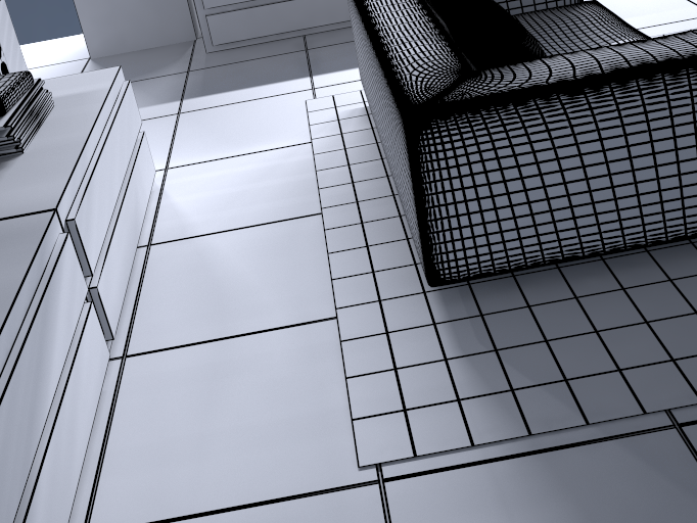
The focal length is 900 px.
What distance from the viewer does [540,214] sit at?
86.8 inches

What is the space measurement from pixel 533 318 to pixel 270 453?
723mm

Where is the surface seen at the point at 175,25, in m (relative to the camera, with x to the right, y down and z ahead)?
(-0.96, -1.31, 4.89)

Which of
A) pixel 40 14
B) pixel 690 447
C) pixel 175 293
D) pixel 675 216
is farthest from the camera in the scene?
pixel 40 14

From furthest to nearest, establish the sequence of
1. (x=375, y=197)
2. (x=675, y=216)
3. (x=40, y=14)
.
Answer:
(x=40, y=14)
(x=375, y=197)
(x=675, y=216)

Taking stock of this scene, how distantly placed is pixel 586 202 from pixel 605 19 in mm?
1212

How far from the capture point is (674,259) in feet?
7.68

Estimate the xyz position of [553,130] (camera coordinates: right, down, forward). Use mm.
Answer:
(480, -308, 2096)

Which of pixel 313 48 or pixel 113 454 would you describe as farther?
pixel 313 48

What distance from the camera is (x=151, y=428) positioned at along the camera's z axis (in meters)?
2.10

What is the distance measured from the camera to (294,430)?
2016 millimetres

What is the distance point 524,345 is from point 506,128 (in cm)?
51

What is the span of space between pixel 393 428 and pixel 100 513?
2.07 feet

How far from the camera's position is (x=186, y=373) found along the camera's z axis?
2260 millimetres

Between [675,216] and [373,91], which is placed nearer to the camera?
[675,216]

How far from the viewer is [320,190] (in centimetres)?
302

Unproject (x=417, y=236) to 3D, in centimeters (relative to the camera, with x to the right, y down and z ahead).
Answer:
(17, -6, 229)

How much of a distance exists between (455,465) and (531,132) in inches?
30.7

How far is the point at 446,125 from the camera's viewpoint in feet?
6.77

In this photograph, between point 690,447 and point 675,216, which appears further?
point 675,216

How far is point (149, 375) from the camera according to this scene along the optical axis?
7.48ft

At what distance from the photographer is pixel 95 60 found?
490 centimetres

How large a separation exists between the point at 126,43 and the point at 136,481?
3.49 meters
